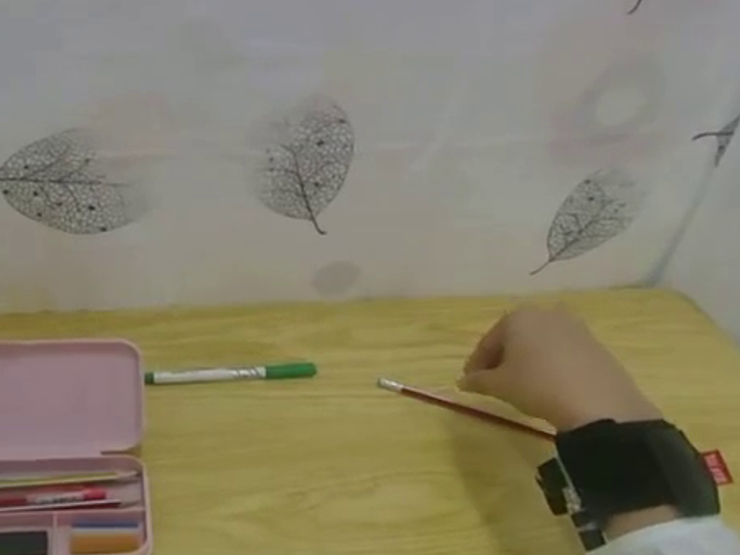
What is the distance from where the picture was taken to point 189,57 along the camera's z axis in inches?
20.60

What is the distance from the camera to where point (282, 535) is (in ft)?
1.710

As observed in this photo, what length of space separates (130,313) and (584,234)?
0.403m

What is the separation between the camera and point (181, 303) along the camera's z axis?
2.262ft

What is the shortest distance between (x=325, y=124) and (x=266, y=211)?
0.091 meters

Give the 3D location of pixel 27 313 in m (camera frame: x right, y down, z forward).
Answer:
(-0.301, 0.034, 0.644)

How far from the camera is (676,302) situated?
81.8 cm

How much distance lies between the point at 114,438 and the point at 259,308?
0.222 m

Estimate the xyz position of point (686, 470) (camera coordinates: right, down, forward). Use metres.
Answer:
(0.155, 0.112, 0.454)

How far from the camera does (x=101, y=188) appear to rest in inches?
22.75

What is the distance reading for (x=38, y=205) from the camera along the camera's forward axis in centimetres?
56.9

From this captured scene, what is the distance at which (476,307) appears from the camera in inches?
29.81

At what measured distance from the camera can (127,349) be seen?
0.533 metres

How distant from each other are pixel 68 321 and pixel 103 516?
233 millimetres

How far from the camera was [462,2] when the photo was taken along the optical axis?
0.564 m

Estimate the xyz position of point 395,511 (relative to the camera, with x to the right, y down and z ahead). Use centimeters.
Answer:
(1.7, 18.2, 56.1)
